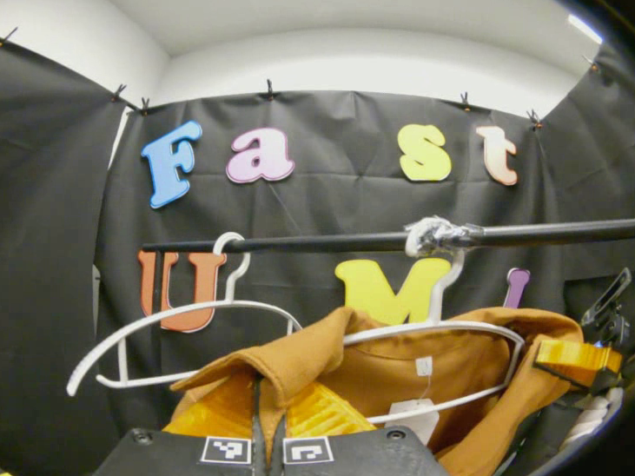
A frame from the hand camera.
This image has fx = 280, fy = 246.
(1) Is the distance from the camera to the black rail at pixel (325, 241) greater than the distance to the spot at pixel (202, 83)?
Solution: No.
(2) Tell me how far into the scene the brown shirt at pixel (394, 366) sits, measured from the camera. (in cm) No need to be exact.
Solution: Depth: 18 cm.
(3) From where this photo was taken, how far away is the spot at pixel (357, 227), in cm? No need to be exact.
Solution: The camera is 77 cm from the spot at pixel (357, 227).
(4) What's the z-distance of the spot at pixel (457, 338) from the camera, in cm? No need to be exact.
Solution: Around 20 cm.
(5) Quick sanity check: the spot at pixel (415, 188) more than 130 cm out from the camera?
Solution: No.
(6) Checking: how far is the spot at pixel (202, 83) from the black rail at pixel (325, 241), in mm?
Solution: roughly 1640 mm
